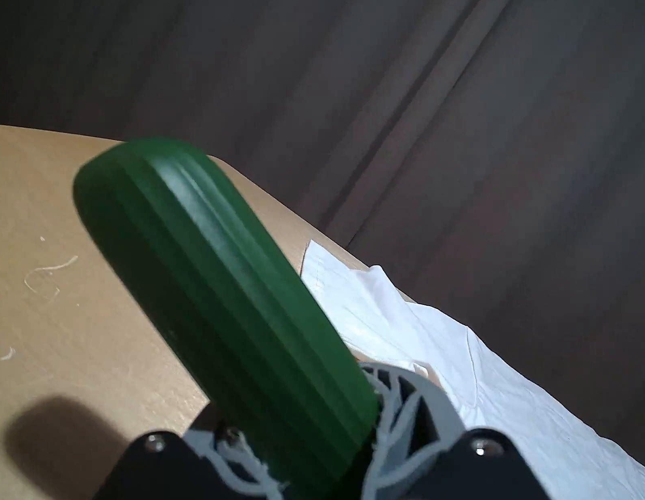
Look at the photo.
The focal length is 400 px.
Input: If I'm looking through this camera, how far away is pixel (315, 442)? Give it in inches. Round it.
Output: From the viewpoint of this photo, pixel (315, 442) is 3 in away.
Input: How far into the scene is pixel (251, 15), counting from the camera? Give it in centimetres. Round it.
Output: Pixel (251, 15) is at a depth of 103 cm.
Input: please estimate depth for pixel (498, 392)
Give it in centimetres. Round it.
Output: Pixel (498, 392) lies at roughly 34 cm from the camera.
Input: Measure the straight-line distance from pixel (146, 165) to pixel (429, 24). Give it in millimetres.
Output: A string stretched from pixel (146, 165) to pixel (429, 24) would measure 1039 mm.
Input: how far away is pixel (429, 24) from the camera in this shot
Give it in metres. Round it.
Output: The distance between the lens and pixel (429, 24) is 0.91 m.
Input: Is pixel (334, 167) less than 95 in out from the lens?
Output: yep
